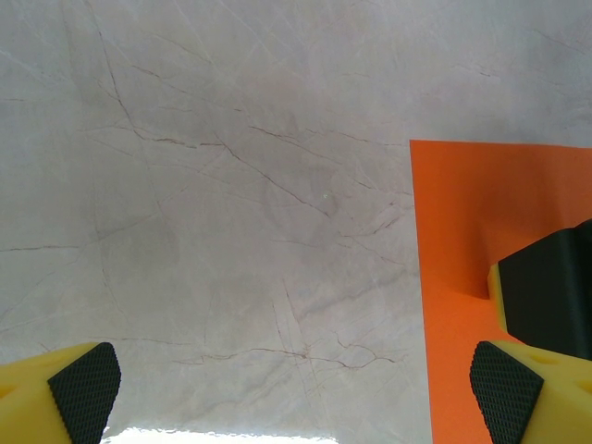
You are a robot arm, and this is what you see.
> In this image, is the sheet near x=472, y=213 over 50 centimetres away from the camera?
no
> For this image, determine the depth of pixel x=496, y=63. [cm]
Maybe 22.9 centimetres.
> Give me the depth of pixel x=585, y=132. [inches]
It's about 10.2 inches away.
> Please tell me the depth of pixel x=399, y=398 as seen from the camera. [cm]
Somewhere near 18.8 centimetres.
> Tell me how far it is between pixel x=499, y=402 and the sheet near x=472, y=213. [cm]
My estimate is 15.3 centimetres.
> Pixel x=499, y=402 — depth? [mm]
About 81 millimetres from the camera.
